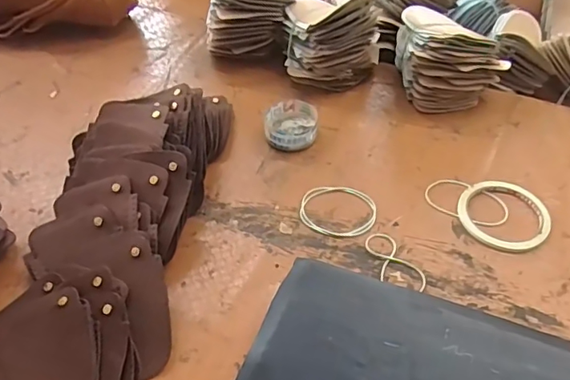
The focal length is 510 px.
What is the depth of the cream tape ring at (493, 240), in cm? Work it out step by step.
Opposite edges: (457, 217), (551, 218)
True size ≈ 10.0 cm
Size in the image = √((551 − 457)² + (218 − 217)²) = 94 px
Depth = focal length × true size / size in the image = 510 × 10.0 / 94 = 54.3 cm
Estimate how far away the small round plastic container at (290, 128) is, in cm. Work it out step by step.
Opposite edges: (263, 125), (317, 125)
True size ≈ 6.6 cm
Size in the image = 317 − 263 = 54 px
Depth = focal length × true size / size in the image = 510 × 6.6 / 54 = 62.3 cm
